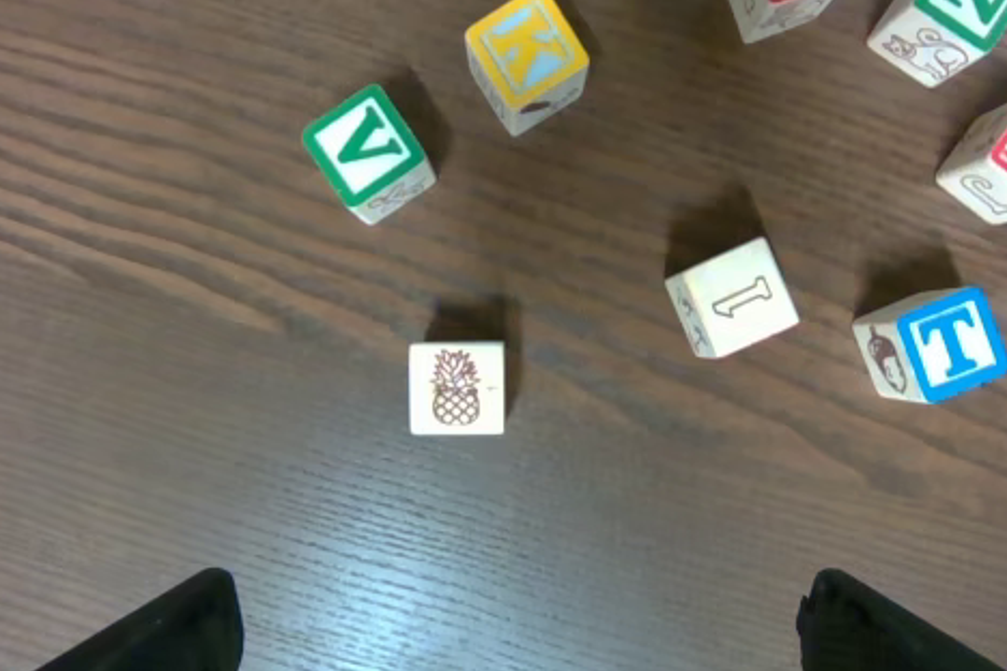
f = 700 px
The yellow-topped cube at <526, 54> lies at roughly 9 inches from the camera.
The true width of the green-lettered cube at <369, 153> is 1 inch.
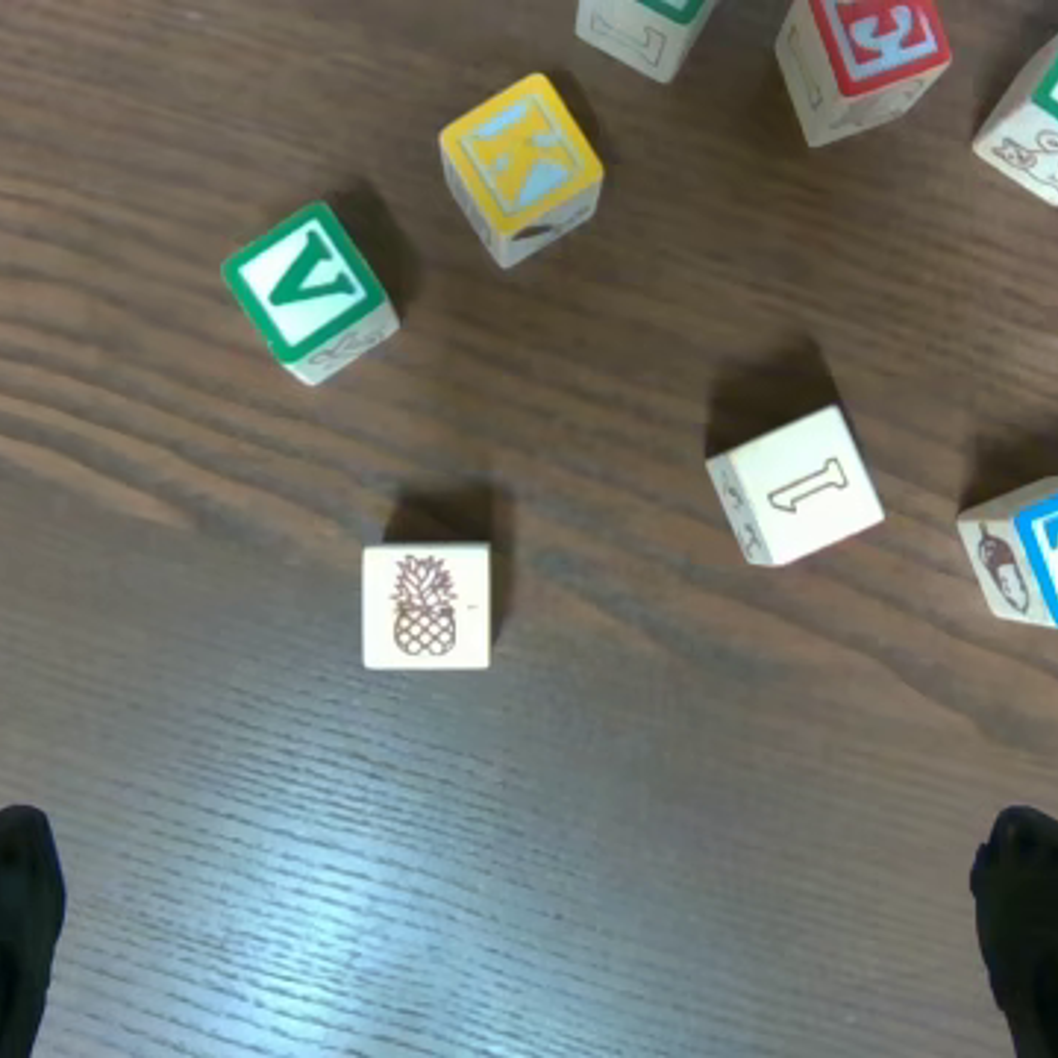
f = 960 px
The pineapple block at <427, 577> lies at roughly 9 inches from the camera.
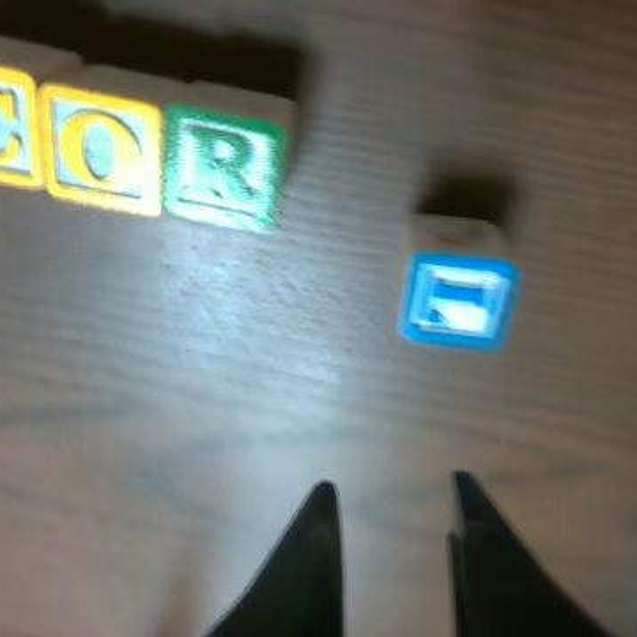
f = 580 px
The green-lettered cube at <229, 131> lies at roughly 6 inches from the camera.
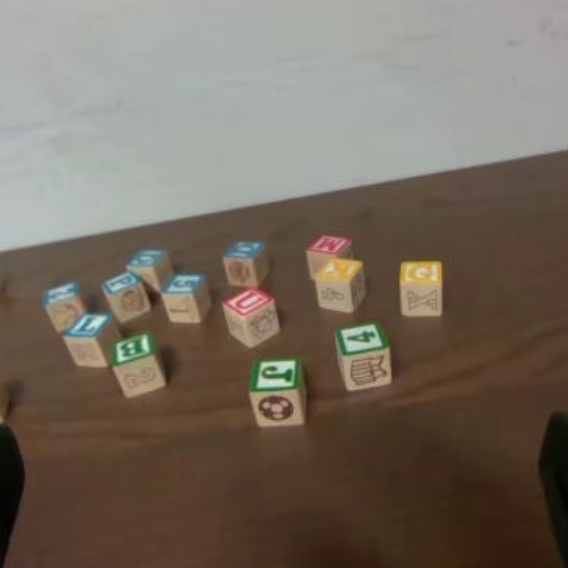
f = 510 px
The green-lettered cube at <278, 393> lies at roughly 12 inches from the camera.
